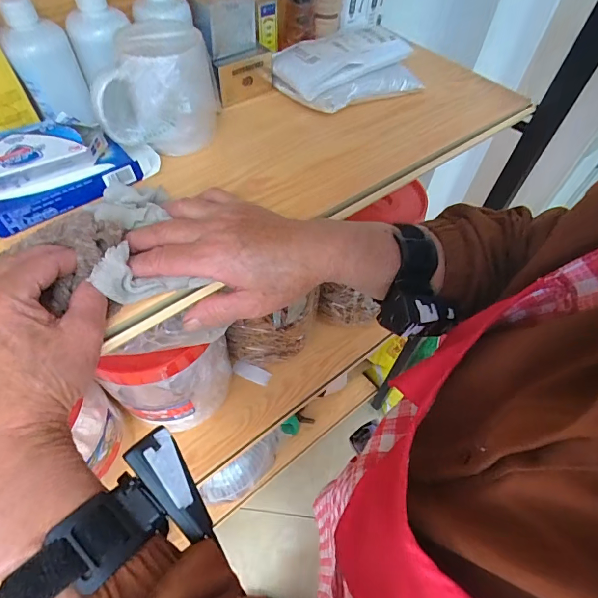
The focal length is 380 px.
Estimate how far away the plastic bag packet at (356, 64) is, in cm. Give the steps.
Endpoints: (273, 86), (412, 49)
Actual size ≈ 17.8 cm
Size in the image = √((412 - 273)² + (86 - 49)²) = 144 px
Depth = focal length · actual size / size in the image = 380 · 17.8 / 144 = 47.0 cm
